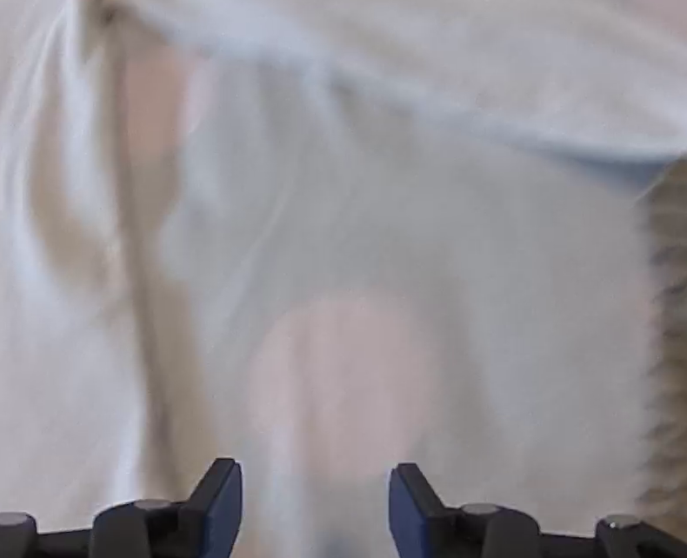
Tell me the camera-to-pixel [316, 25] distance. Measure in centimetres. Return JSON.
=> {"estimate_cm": 32.3}
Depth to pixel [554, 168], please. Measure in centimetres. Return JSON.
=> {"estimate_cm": 27.0}
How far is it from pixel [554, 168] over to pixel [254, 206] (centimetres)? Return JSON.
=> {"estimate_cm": 13.2}
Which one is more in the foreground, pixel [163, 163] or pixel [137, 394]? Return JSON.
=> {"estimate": "pixel [137, 394]"}
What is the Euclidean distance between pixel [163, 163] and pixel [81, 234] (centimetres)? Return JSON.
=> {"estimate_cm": 5.2}
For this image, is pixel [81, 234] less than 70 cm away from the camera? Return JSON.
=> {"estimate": true}
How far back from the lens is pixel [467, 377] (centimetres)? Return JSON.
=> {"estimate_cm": 23.7}
